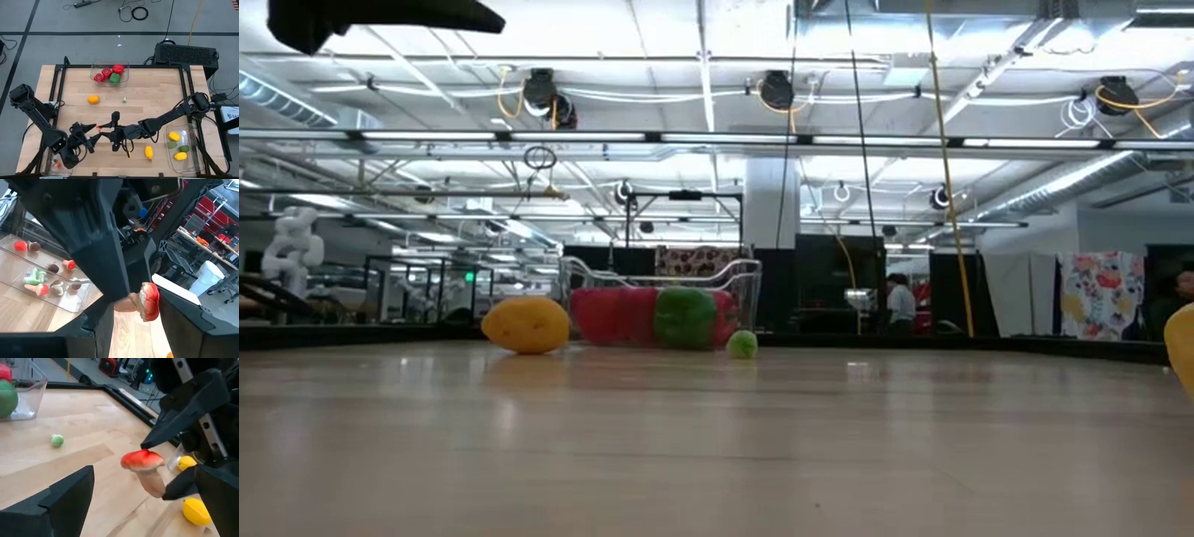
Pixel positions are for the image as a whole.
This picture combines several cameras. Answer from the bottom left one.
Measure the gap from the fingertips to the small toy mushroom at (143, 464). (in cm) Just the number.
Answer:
1.4
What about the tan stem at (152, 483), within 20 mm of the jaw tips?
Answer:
Yes
